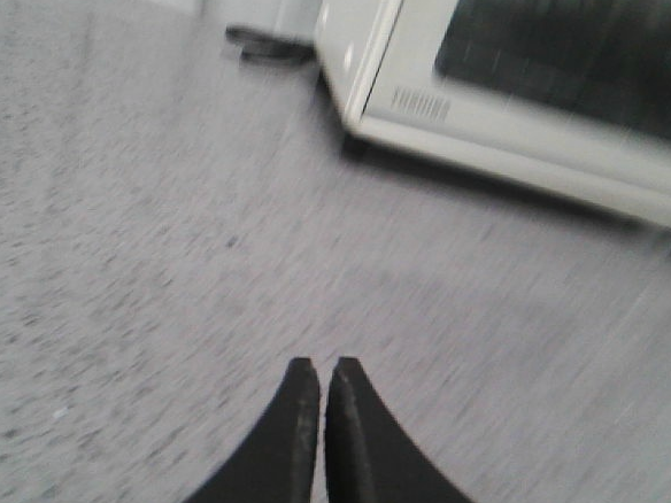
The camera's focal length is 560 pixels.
<question>Distance of the spot at pixel (81, 465) from the lens?</question>
<answer>153 mm</answer>
<question>Is the spot at pixel (30, 389) or is the spot at pixel (612, 253) the farther one from the camera?</question>
<answer>the spot at pixel (612, 253)</answer>
<question>In this image, is the spot at pixel (579, 98) over 660 mm away from the camera?</question>
<answer>nope</answer>
<question>How far is the spot at pixel (433, 488) from me, looking through this camera?</question>
<answer>71 mm</answer>
<question>Is the spot at pixel (550, 260) more remote from the camera than the spot at pixel (364, 333)?</question>
<answer>yep</answer>
<question>I need the actual distance from the spot at pixel (433, 488) to the spot at pixel (579, 98), not the on-screen one.</question>
<answer>365 mm</answer>
